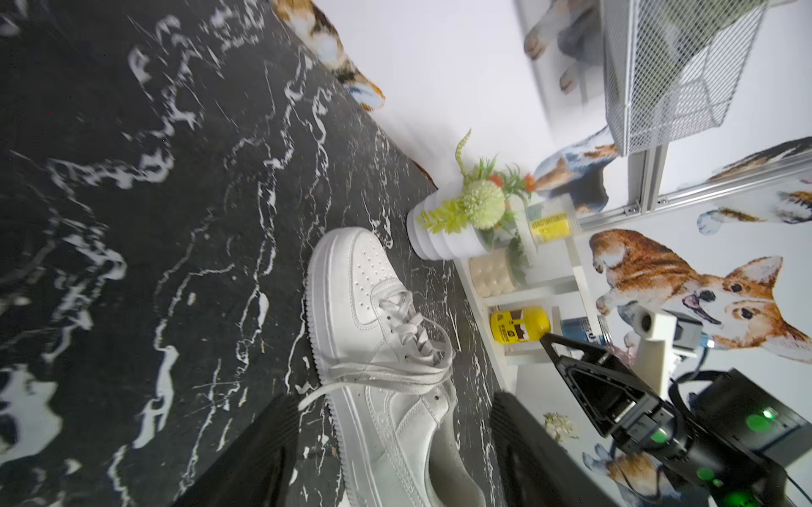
The shoe sits 16.6 cm from the gripper's fingertips.
